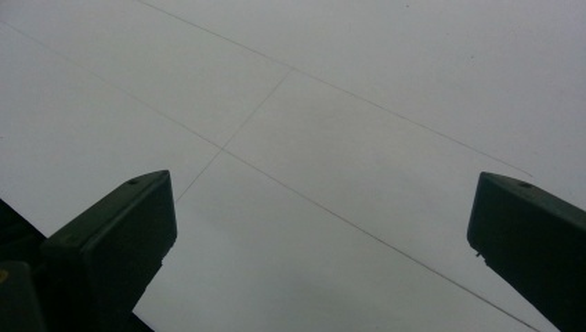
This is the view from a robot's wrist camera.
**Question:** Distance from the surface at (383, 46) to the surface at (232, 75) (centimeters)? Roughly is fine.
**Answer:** 13 cm

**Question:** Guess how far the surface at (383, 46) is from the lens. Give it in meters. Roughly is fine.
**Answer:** 0.26 m

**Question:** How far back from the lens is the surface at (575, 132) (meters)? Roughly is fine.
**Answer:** 0.22 m

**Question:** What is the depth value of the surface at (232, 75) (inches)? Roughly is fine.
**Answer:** 10 in

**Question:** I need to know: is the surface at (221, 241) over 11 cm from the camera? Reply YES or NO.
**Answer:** YES

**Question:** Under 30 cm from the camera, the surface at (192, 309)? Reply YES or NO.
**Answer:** YES

